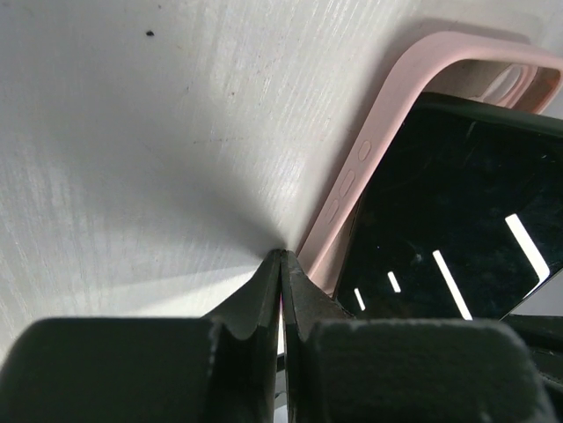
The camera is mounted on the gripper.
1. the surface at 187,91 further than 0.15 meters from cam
No.
